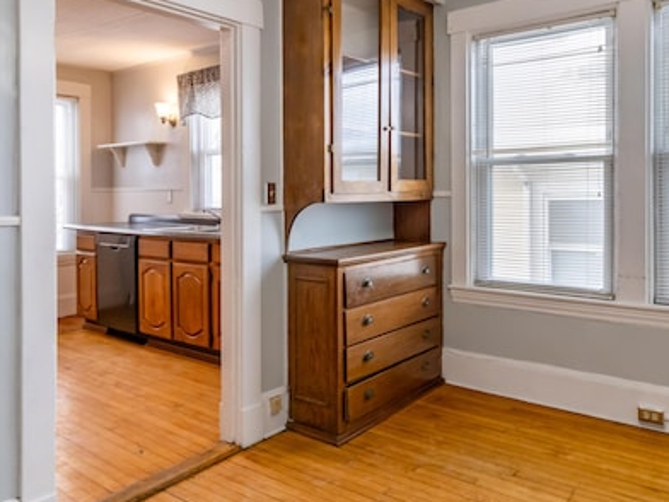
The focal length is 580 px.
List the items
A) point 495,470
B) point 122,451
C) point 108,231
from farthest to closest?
point 108,231, point 122,451, point 495,470

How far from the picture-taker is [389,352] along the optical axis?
124 inches

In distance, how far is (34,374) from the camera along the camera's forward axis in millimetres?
2237

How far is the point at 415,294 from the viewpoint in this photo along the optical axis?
131 inches

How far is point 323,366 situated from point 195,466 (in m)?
0.69

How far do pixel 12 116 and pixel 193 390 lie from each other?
2.12m

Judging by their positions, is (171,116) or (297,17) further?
(171,116)

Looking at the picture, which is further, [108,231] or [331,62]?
[108,231]

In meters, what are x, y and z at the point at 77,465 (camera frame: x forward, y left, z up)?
(2.82, 1.12, -0.94)

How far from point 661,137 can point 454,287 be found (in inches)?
57.0

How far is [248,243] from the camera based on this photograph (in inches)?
114

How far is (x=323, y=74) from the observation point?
276cm

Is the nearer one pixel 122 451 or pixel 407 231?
pixel 122 451

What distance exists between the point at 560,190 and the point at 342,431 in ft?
5.61

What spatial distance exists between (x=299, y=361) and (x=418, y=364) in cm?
76

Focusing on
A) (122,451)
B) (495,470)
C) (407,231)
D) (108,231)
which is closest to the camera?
(495,470)

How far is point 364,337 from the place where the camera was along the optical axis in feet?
9.77

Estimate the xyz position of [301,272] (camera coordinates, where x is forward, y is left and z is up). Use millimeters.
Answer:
(2976, 156, -104)

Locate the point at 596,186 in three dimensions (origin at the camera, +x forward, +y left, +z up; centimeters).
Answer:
(291, -140, 34)

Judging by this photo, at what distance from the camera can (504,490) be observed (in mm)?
2323

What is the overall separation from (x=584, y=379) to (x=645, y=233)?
86 cm

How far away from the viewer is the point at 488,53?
3.28 meters

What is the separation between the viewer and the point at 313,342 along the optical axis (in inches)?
116
